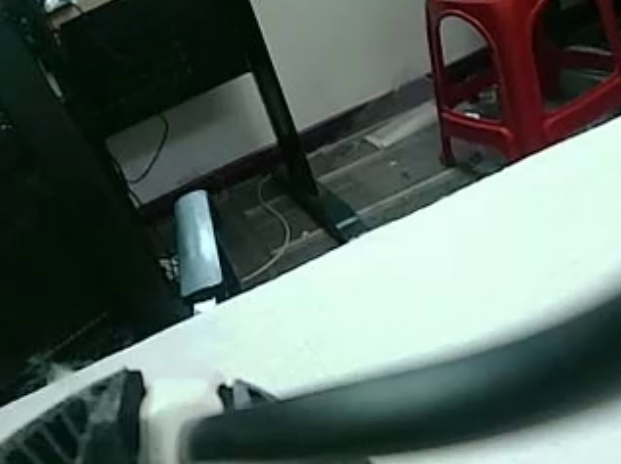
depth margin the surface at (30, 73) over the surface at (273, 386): 67 mm
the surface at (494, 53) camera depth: 1651 mm
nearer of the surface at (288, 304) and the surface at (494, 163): the surface at (288, 304)
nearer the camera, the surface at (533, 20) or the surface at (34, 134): the surface at (34, 134)
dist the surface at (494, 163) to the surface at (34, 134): 1434 mm
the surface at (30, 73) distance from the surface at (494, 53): 1288 mm
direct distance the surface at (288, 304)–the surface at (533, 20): 1286 mm
